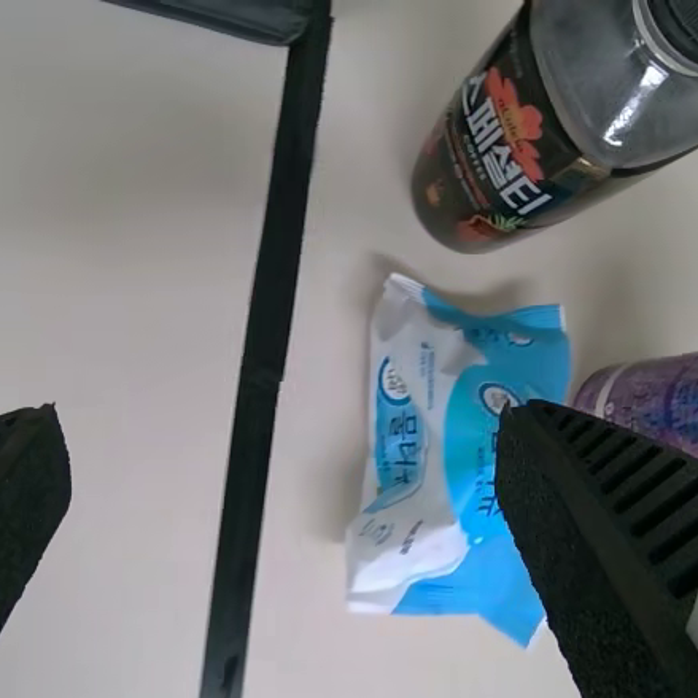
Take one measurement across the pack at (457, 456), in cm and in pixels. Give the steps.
Real span ≈ 12.8 cm
Endpoints: (440, 614), (474, 314)
Apparent span = √((474 - 440)² + (614 - 314)²) = 302 px
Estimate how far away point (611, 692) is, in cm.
7.2
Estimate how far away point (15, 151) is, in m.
0.263
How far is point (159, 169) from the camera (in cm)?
27.6
